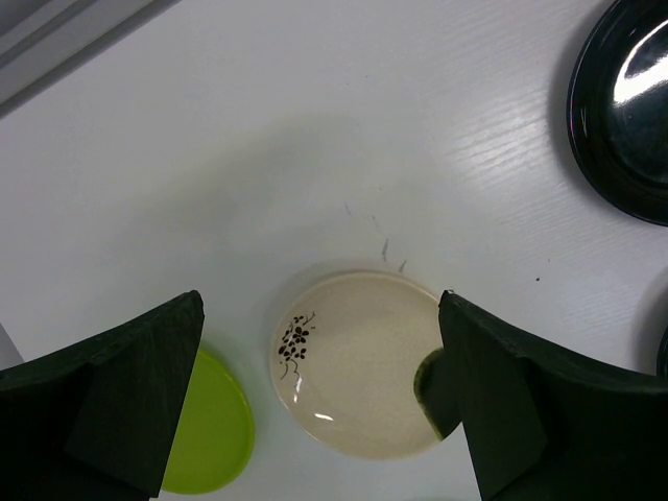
Query: What's the distance between the cream plate @ 360,360 and point 472,284 (cm)? Just the number.
Result: 10.1
Query: Give the depth of the lime green plate @ 214,438 relative to the camera. (in cm) Just the number.
Result: 34.8
Query: Is the camera more than 14 centimetres away from the cream plate @ 360,360?
Result: yes
Query: Tell me the distance between the camera and point 212,206. (in cm) Just the number.
Result: 30.7
